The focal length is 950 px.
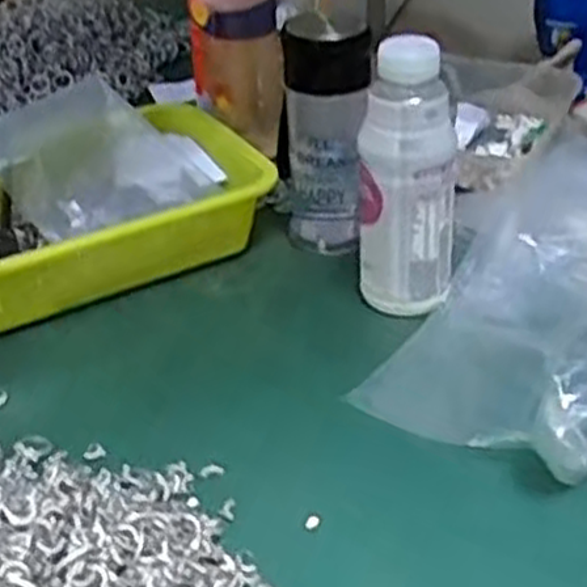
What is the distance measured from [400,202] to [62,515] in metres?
0.295

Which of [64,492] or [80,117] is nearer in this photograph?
[64,492]

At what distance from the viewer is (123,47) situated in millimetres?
1095

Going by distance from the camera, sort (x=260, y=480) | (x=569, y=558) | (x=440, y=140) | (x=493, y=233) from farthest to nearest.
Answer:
(x=493, y=233)
(x=440, y=140)
(x=260, y=480)
(x=569, y=558)

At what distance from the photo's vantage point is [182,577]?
485 mm

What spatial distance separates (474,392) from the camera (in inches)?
23.16

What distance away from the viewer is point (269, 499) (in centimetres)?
54.7

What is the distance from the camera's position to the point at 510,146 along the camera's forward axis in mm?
866

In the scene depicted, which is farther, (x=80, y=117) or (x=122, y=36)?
(x=122, y=36)

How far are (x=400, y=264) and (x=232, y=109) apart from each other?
0.337m

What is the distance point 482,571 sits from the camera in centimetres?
49.4

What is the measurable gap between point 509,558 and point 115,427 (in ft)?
0.827

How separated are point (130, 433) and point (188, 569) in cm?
12.6

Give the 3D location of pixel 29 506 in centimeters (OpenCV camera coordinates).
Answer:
(-13.8, 11.1, 50.6)

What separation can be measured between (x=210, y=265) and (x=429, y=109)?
231mm

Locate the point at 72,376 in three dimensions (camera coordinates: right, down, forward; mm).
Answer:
(-148, 56, 642)

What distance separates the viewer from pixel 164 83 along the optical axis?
1070mm

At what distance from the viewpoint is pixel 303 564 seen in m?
0.508

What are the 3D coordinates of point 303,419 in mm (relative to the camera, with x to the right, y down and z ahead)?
(6, 80, 602)

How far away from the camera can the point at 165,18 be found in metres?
1.189

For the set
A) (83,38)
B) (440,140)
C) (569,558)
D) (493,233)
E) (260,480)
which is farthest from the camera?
(83,38)

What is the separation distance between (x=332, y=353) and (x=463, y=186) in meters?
0.259

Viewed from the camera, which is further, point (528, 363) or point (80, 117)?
point (80, 117)
